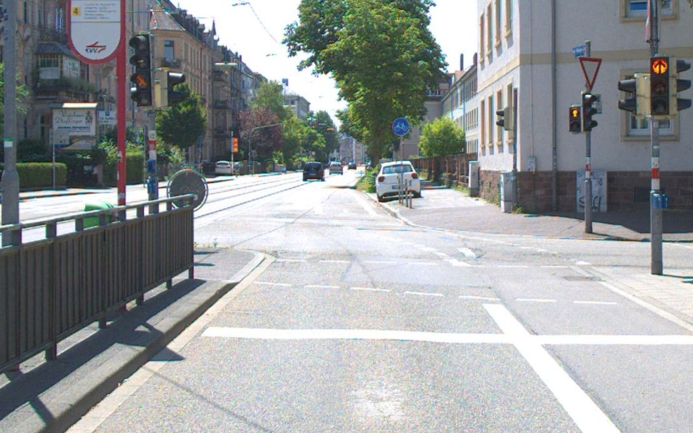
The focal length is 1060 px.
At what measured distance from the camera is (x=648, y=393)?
7.34 meters

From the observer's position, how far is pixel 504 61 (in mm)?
31772

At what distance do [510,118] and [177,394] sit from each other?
25225 mm

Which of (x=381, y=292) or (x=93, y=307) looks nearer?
(x=93, y=307)

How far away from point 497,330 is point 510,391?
2788 millimetres

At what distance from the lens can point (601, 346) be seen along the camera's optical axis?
924cm

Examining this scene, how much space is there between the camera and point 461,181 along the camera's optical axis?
48.8 meters

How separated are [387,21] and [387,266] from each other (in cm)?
4270

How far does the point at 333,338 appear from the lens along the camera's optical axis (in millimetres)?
9526

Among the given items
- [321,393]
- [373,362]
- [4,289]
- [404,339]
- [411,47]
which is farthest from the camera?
[411,47]

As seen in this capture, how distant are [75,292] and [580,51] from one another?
712 inches

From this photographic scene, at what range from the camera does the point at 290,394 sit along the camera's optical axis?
23.7 ft

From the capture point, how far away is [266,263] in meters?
16.4

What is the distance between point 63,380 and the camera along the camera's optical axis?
277 inches

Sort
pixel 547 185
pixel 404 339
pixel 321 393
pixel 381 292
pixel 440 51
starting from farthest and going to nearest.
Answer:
1. pixel 440 51
2. pixel 547 185
3. pixel 381 292
4. pixel 404 339
5. pixel 321 393

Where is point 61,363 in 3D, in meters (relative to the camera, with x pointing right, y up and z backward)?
(-2.02, -0.99, -7.61)

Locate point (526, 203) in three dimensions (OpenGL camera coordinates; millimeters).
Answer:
(4917, 341, -28678)

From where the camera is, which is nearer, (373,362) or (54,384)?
(54,384)

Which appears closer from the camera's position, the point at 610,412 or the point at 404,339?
the point at 610,412

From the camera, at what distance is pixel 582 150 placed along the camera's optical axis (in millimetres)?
28156

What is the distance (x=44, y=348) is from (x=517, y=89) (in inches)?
901

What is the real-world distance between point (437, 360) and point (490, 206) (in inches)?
976

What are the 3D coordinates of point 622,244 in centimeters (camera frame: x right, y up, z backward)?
(531, -52, -2016)
